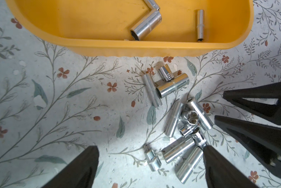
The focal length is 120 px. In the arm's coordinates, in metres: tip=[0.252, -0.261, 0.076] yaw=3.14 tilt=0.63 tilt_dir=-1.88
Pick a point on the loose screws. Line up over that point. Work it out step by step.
Loose screws: pixel (177, 119)
Spot straight below the gripper: (142, 130)
Error right in the image ≈ 0.048 m
Error up in the image ≈ 0.013 m
Image right, in the arm's axes = (cos(yaw), sin(yaw)) = (cos(3.14), sin(3.14)) = (-1.000, 0.002)
Image up, in the arm's axes = (-sin(yaw), cos(yaw)) = (-0.002, -1.000)
Move = error right × image right + error up × image up = 0.048 × (-1.000, 0.002) + 0.013 × (-0.002, -1.000) = (-0.048, -0.013) m
Goal = tip + move = (0.252, -0.261) + (-0.048, -0.013) = (0.204, -0.274) m
Length of the move = √((-0.048)² + (-0.013)²) = 0.050 m
Already lined up (within 0.02 m)? 0.050 ≥ 0.02, so no
